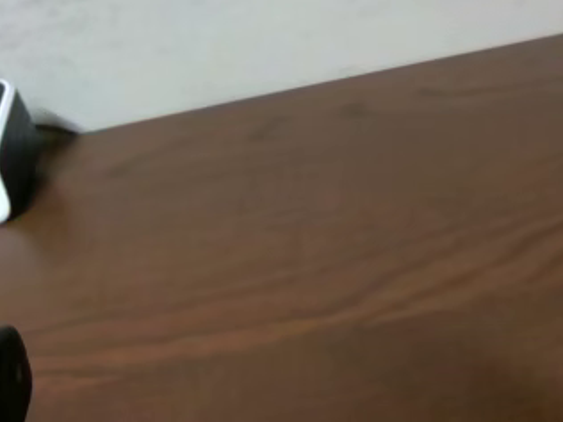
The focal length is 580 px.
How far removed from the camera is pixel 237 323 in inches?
13.62

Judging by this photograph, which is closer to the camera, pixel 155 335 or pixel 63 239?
pixel 155 335

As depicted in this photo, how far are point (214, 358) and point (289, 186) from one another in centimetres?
17.1

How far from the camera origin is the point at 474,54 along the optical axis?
596 mm

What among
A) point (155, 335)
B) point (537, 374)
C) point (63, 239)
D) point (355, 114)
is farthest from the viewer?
point (355, 114)

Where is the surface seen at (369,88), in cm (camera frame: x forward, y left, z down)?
(57.7, -9.0, -12.5)

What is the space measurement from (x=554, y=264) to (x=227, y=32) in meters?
0.380

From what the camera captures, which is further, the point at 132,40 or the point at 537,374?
the point at 132,40

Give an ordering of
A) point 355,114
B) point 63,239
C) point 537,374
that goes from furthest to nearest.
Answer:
1. point 355,114
2. point 63,239
3. point 537,374

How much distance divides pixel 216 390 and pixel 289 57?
373 millimetres

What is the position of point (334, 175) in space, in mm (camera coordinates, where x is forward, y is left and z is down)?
(456, -42, -29)

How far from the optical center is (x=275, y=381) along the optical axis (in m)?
0.304

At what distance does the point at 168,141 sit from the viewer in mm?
573

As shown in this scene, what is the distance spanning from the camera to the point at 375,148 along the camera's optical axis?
0.477 metres

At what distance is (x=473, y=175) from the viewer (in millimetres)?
415

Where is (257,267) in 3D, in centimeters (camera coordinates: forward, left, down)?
(38.5, 1.5, 3.7)

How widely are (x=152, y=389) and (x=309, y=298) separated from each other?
3.94 inches

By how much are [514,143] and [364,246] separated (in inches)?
6.34

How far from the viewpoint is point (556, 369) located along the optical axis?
0.270 metres

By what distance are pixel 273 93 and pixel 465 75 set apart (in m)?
0.198

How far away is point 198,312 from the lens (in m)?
0.361

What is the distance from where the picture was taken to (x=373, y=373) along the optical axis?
0.965 feet
